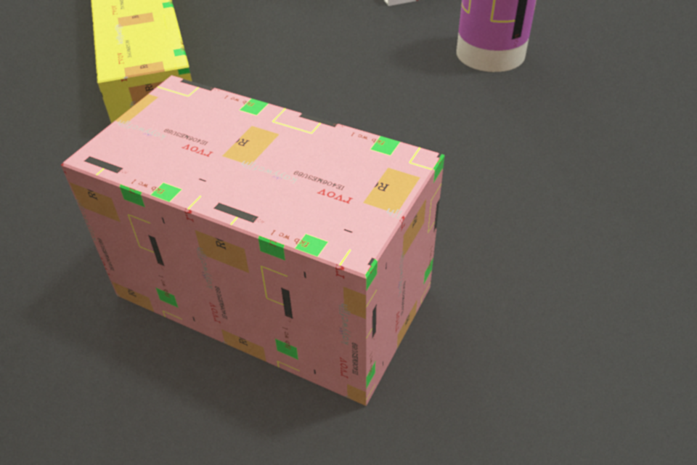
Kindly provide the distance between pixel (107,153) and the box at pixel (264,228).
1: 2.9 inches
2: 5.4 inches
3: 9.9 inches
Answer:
1
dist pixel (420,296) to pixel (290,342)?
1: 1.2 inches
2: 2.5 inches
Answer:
2
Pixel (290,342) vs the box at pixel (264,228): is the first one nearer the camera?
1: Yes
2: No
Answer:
2
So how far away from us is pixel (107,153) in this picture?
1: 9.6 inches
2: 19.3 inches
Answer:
1
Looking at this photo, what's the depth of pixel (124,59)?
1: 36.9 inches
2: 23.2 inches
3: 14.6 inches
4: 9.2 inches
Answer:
3
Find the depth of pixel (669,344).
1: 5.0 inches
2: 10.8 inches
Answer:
2
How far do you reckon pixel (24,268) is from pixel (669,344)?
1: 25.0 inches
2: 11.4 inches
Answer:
2
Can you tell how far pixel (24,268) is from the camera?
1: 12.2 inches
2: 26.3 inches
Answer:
1
